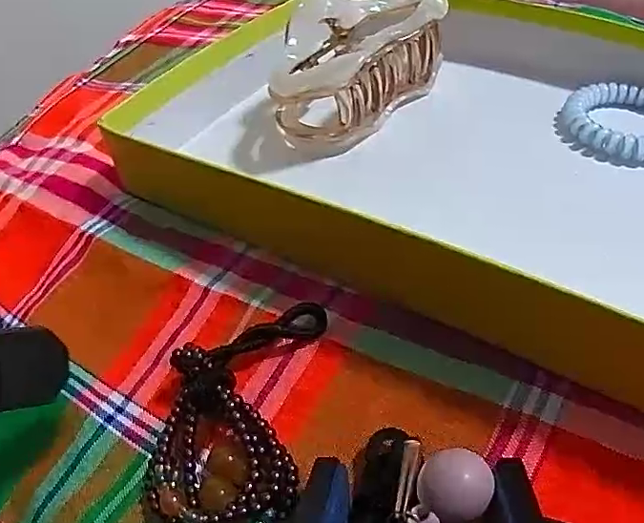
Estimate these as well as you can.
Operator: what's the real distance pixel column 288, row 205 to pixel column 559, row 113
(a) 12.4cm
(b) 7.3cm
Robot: a
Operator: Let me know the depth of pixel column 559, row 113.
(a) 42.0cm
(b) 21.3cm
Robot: b
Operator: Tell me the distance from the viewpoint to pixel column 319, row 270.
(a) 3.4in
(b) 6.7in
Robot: b
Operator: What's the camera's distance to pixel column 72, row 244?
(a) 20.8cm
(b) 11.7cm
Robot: a
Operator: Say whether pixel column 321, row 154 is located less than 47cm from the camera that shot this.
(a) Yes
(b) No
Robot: a
